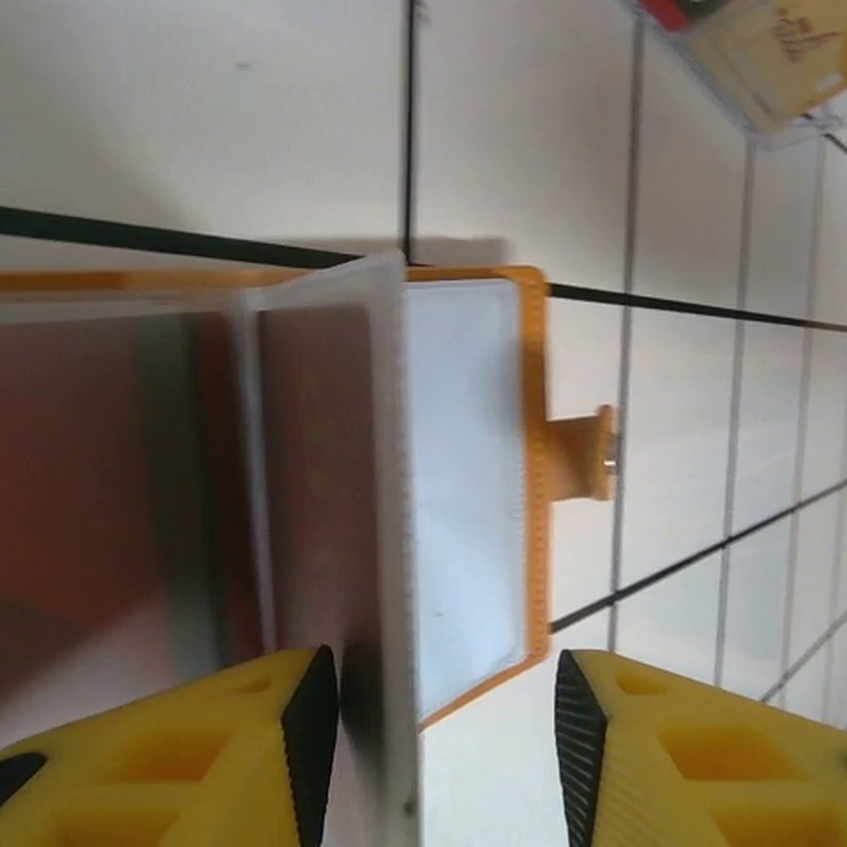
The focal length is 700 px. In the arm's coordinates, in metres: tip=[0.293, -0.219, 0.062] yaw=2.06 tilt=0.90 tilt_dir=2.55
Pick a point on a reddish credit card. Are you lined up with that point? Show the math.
Reddish credit card: pixel (53, 512)
Going straight down, the gripper lands at: (272, 611)
Offset right in the picture ≈ -0.031 m
Offset up in the picture ≈ 0.021 m
Picture right, in the arm's axes = (cos(yaw), sin(yaw)) = (cos(2.06), sin(2.06)) = (-0.470, 0.883)
Picture up, in the arm's axes = (-sin(yaw), cos(yaw)) = (-0.883, -0.470)
Move = offset right * picture right + offset up * picture up = -0.031 * (-0.470, 0.883) + 0.021 * (-0.883, -0.470) = (-0.004, -0.037) m
Target = tip + move = (0.293, -0.219) + (-0.004, -0.037) = (0.289, -0.256) m
Length of the move = sqrt((-0.004)^2 + (-0.037)^2) = 0.037 m
Lined up (within 0.02 m)? 0.037 >= 0.02, so no
